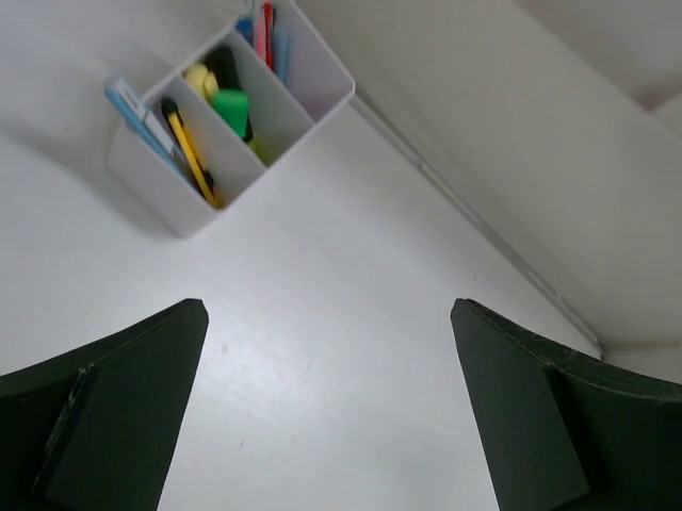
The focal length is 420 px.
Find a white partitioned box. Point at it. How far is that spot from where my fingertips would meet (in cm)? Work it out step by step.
Where the fingertips would meet: pixel (327, 306), depth ≈ 14.9 cm
White partitioned box: pixel (285, 112), depth ≈ 33.7 cm
Ahead = object depth - fingertip depth = 33.7 - 14.9 = 18.8 cm
Right of the fingertips ≈ -4.2 cm
Down from the fingertips ≈ -13.7 cm
Distance = √(ahead² + right² + down²) = √(18.8² + (-4.2)² + (-13.7)²) = 23.6 cm
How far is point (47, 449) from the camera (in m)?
0.07
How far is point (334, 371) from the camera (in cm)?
42.4
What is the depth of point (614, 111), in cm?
48.3
